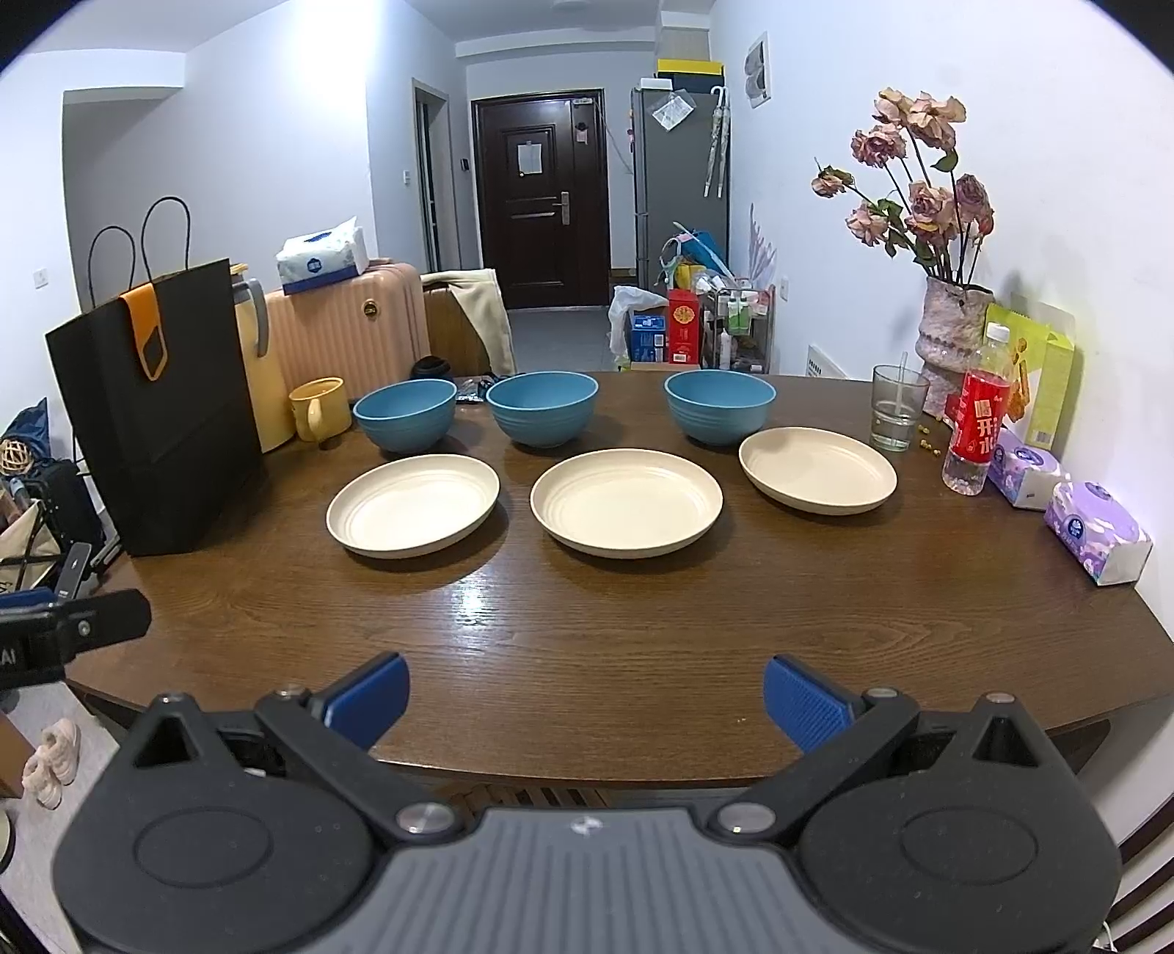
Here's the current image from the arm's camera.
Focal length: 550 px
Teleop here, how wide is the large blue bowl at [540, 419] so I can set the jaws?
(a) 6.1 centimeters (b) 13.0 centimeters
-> (b) 13.0 centimeters
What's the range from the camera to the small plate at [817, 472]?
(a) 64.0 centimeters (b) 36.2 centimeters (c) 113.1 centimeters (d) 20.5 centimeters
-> (a) 64.0 centimeters
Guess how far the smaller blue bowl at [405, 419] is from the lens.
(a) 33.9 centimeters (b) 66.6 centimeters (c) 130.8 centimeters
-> (b) 66.6 centimeters
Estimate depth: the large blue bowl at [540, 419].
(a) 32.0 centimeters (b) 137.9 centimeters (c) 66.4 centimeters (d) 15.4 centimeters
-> (c) 66.4 centimeters
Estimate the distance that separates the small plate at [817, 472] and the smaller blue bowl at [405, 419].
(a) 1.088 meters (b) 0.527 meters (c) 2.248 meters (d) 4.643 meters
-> (b) 0.527 meters
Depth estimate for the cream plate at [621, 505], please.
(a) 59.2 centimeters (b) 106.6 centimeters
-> (a) 59.2 centimeters
